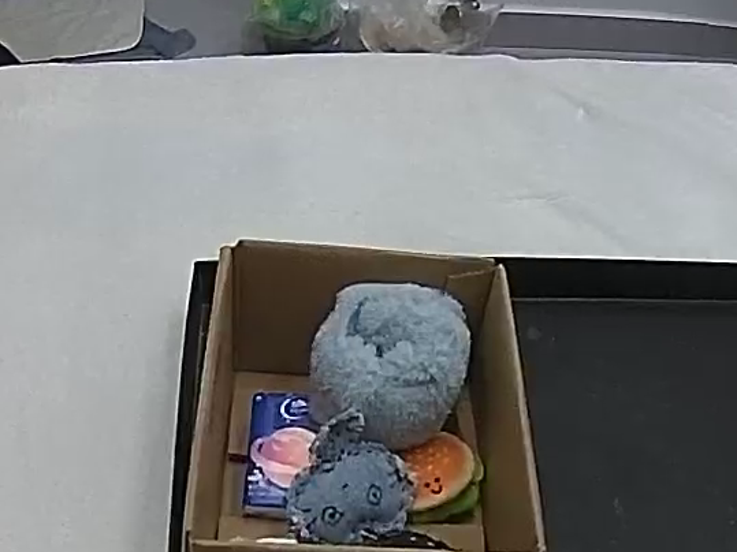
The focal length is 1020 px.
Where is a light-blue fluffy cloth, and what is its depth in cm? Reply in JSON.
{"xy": [393, 350], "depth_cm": 50.9}
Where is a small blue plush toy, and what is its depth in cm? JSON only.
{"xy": [354, 492], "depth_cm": 49.9}
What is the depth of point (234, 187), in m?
0.758
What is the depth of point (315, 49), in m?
1.724
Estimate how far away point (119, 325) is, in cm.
64.5
